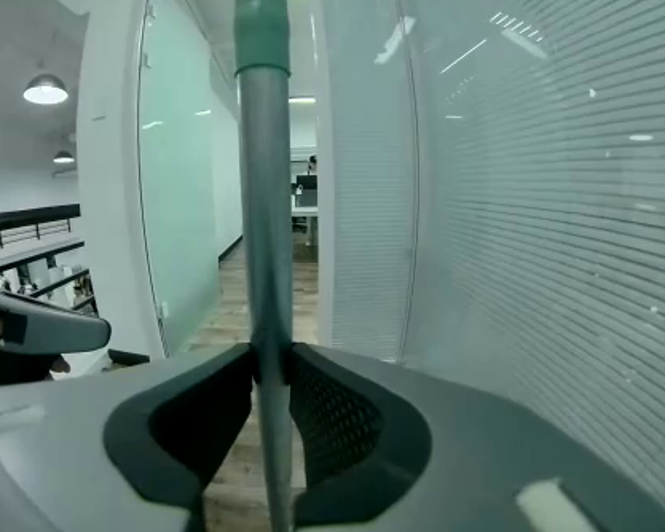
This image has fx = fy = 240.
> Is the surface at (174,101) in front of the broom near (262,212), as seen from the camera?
no
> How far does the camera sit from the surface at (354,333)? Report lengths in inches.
about 50 inches
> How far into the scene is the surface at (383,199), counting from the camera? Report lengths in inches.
about 43 inches
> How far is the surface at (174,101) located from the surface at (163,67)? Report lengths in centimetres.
about 22 centimetres
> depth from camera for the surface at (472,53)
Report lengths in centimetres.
about 58 centimetres
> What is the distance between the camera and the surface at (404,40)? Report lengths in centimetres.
about 88 centimetres
